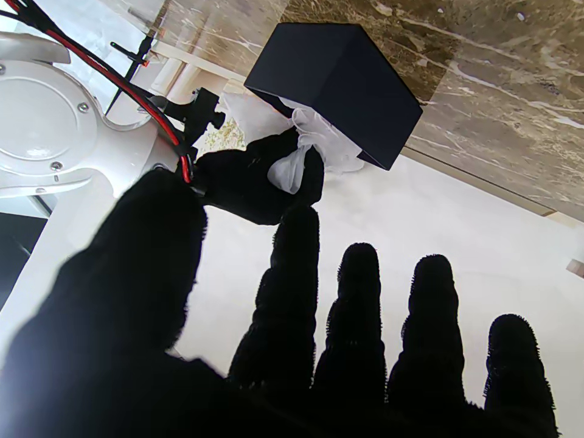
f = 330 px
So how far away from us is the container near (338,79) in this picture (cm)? 26.9 centimeters
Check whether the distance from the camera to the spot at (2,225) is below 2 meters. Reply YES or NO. NO
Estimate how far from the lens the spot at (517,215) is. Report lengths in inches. 19.6 inches
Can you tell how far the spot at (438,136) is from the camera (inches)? 15.5 inches
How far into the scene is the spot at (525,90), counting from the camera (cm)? 20.9 centimeters
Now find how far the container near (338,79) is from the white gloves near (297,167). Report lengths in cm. 9.9 centimeters
